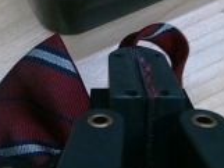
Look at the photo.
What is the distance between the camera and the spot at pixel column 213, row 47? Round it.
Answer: 6 inches.
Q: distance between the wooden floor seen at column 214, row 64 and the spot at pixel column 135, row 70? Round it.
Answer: 3 inches.
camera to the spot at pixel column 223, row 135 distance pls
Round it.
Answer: 3 inches.
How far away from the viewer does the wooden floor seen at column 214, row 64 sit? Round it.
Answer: 6 inches.
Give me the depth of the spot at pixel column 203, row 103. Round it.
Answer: 6 inches.
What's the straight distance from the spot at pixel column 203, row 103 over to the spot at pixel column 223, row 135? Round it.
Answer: 3 inches.
